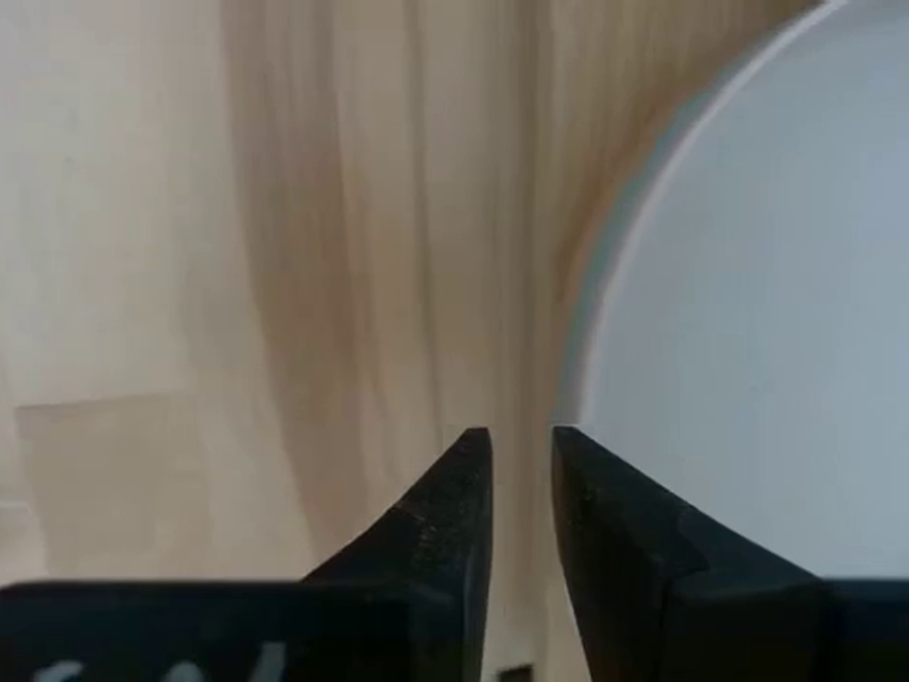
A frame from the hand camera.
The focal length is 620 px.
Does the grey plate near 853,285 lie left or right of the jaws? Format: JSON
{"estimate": "right"}
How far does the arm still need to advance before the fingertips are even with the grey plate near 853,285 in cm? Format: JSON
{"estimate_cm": 9.7}
